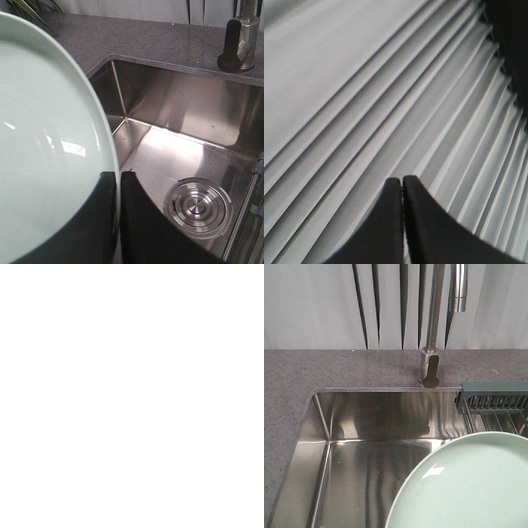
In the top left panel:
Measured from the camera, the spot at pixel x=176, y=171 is 25 in away.
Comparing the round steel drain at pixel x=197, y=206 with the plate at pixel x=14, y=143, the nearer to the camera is the plate.
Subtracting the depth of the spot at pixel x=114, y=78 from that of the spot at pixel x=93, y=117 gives -22 in.
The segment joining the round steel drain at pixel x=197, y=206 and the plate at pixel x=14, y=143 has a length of 19 in.
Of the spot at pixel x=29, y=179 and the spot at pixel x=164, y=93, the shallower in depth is the spot at pixel x=29, y=179.
